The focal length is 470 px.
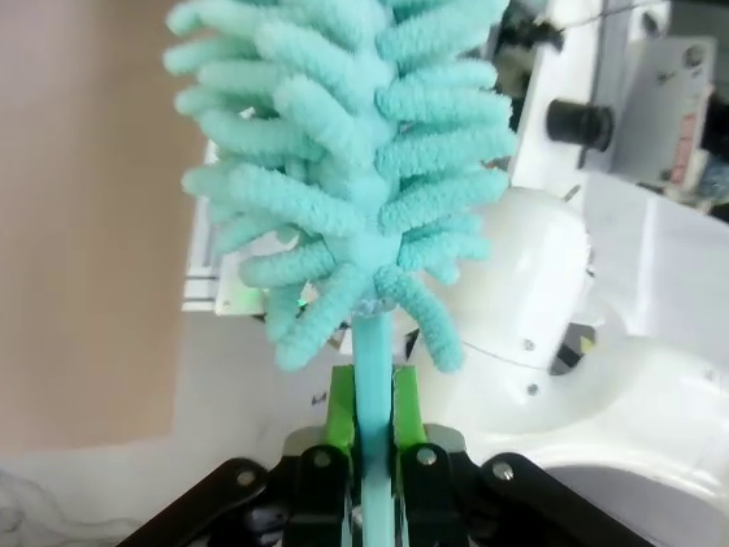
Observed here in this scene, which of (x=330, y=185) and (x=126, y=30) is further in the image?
(x=126, y=30)

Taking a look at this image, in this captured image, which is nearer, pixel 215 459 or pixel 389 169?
pixel 389 169

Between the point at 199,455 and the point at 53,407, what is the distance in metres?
1.386

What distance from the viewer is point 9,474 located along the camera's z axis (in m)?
1.128

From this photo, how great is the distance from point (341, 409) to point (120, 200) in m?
0.309

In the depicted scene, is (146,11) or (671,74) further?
(671,74)

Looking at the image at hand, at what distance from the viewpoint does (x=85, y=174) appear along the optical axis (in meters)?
0.320

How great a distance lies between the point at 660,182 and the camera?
81.6cm

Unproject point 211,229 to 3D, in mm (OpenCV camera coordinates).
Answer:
(-188, -54, 556)

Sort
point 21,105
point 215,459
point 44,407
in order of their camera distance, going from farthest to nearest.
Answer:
1. point 215,459
2. point 44,407
3. point 21,105

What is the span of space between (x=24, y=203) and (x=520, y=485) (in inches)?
14.60

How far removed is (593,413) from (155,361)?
0.383 metres

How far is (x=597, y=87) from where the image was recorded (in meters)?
0.815

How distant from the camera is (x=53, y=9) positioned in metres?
0.255

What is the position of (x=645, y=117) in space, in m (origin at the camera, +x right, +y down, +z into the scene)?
(0.602, -0.339, 0.854)

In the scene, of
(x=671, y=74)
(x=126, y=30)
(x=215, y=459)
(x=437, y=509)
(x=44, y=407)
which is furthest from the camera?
(x=215, y=459)

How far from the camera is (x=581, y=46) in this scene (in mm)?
747

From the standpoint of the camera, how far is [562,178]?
837 mm

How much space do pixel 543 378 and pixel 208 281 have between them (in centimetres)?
41.9

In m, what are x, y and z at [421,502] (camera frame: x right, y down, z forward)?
(0.011, 0.047, 0.089)

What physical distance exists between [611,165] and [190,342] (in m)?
1.293

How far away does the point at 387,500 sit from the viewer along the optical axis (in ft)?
0.407

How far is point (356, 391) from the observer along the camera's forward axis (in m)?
0.125
